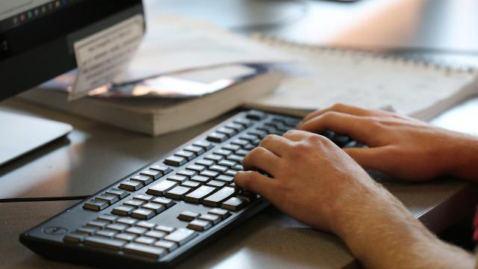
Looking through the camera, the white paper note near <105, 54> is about 55.4 inches away.
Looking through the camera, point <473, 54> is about 63.4 inches away.
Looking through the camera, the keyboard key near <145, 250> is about 42.1 inches away.
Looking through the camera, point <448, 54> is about 63.8 inches away.
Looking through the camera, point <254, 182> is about 46.0 inches away.
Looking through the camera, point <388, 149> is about 49.2 inches away.
